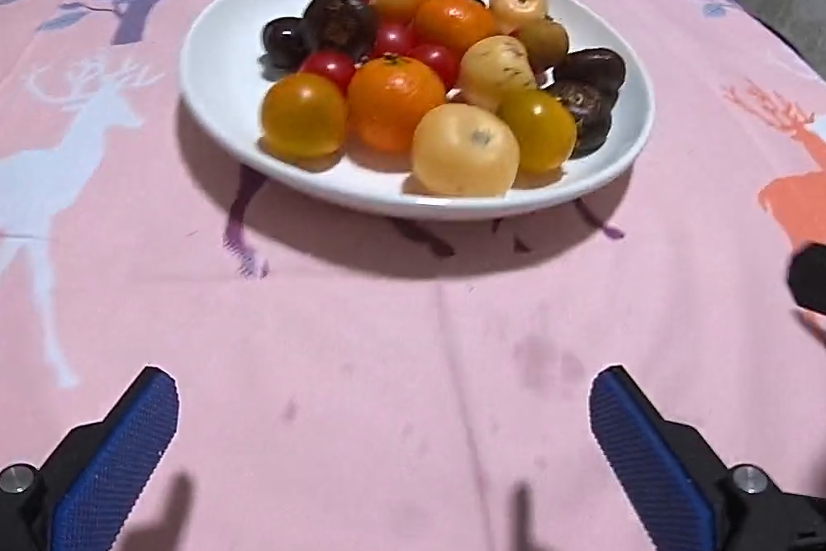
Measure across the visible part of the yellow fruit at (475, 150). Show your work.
True size ≈ 4.3 cm
Edge pixels: (412, 147), (519, 153)
Apparent size = sqrt((519 - 412)^2 + (153 - 147)^2) = 107 px
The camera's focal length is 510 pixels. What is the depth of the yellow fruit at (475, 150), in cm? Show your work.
Distance = focal length * true size / apparent size = 510 * 4.3 / 107 = 20.5 cm
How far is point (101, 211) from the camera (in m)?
0.208
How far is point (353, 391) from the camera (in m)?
0.166
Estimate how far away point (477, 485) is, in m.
0.146
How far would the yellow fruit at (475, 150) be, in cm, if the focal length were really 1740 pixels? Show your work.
Distance = focal length * true size / apparent size = 1740 * 4.3 / 107 = 69.9 cm
